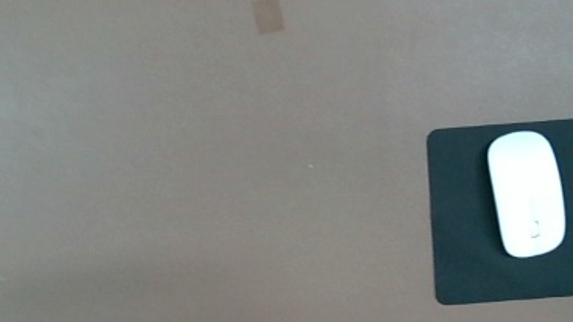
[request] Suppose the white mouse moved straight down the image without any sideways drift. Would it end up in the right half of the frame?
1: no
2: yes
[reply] 2
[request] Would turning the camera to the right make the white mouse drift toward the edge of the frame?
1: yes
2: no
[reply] 2
